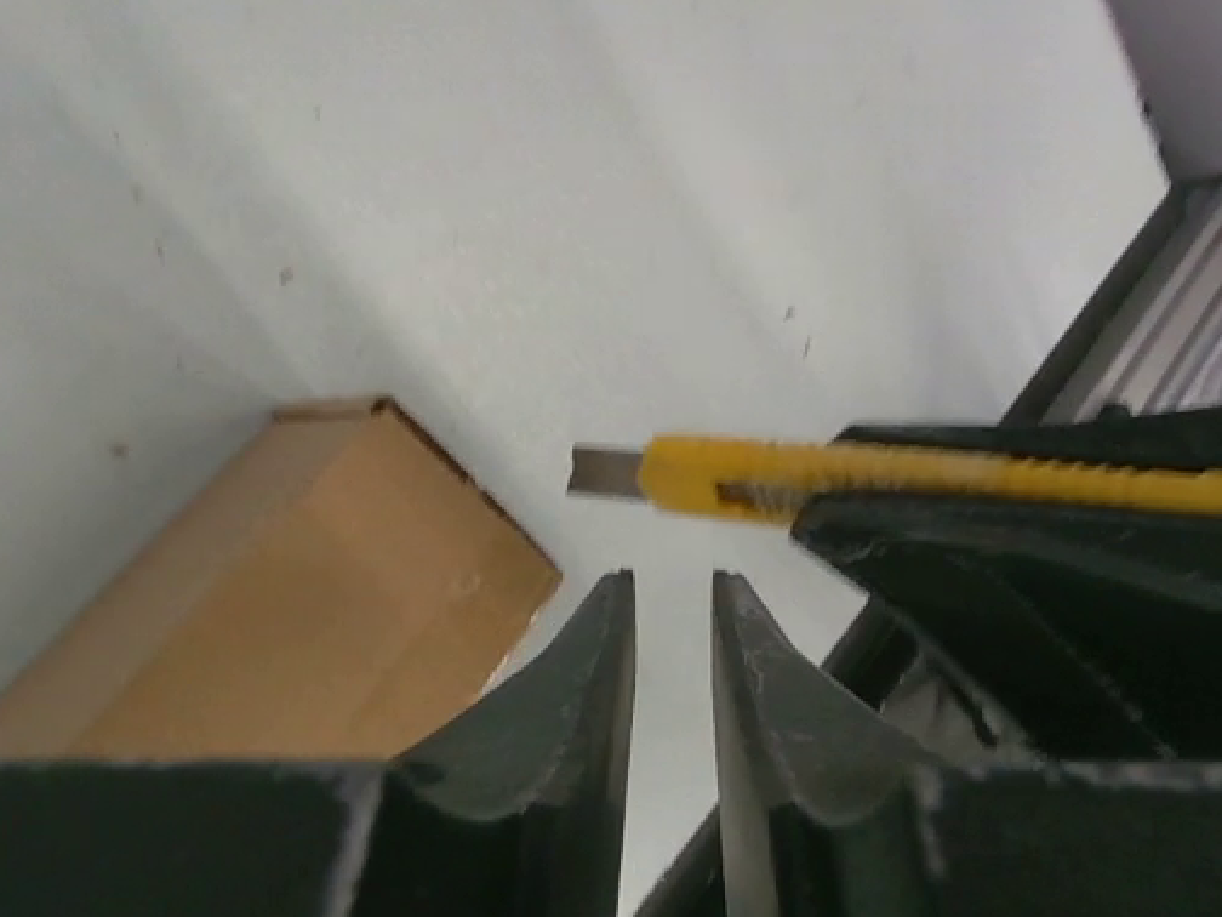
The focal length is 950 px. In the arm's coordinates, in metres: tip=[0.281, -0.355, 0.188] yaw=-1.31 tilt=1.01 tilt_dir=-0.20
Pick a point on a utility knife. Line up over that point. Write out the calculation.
Utility knife: at (939, 476)
Spot straight below the gripper: (469, 533)
Offset right in the picture ≈ 0.055 m
Offset up in the picture ≈ 0.014 m
Picture right, in the arm's axes = (cos(yaw), sin(yaw)) = (cos(-1.31), sin(-1.31)) = (0.258, -0.966)
Picture up, in the arm's axes = (-sin(yaw), cos(yaw)) = (0.966, 0.258)
Move = offset right × picture right + offset up × picture up = 0.055 × (0.258, -0.966) + 0.014 × (0.966, 0.258) = (0.028, -0.050) m
Goal = tip + move = (0.281, -0.355) + (0.028, -0.050) = (0.309, -0.405) m
Distance to move = √(0.028² + (-0.050)²) = 0.057 m
Lined up already (within 0.02 m)? 0.057 ≥ 0.02, so no
